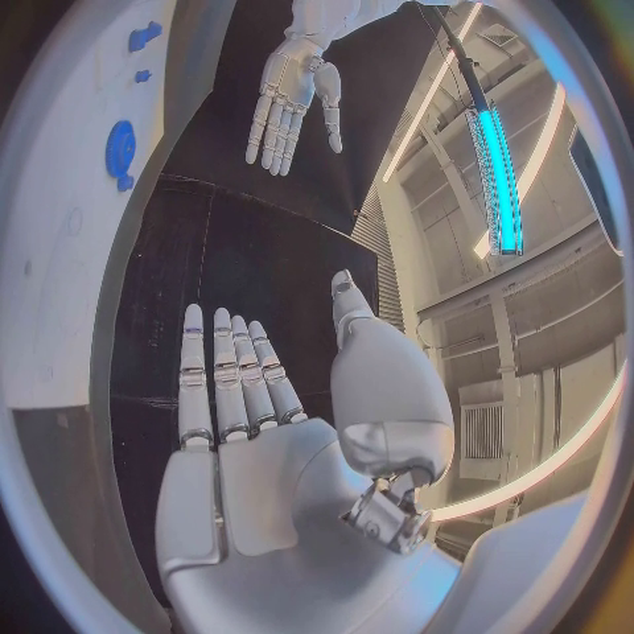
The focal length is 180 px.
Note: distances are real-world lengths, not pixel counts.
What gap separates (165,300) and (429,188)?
329.3 centimetres

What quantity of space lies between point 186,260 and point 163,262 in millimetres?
109

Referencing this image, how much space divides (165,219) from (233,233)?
327 millimetres

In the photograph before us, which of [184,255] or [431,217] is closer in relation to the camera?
[184,255]

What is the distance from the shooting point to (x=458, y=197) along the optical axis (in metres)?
1.38

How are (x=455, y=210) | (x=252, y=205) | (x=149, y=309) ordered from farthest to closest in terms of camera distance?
(x=455, y=210), (x=252, y=205), (x=149, y=309)

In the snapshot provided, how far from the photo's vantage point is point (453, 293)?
5.606ft

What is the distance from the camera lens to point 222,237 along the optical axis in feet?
2.30

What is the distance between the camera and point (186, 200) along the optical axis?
643 mm

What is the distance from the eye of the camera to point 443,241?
2.13m

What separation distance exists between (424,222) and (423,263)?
592 mm

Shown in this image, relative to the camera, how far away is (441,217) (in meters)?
2.08

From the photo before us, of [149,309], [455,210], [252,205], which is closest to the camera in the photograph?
[149,309]

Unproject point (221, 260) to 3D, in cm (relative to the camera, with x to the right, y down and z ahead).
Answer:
(-38.0, -19.1, 69.1)

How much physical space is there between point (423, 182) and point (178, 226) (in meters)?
3.21

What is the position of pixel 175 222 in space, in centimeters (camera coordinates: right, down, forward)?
(-60.1, -33.5, 61.5)

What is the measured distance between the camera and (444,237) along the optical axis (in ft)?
6.88

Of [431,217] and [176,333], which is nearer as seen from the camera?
[176,333]

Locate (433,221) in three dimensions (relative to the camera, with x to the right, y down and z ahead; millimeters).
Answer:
(1912, -1184, 2219)

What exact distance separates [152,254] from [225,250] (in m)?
0.33

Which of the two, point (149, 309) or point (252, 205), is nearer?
point (149, 309)

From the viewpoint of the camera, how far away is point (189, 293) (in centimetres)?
63.9

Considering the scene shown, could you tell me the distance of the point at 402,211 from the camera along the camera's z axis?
87.46 inches
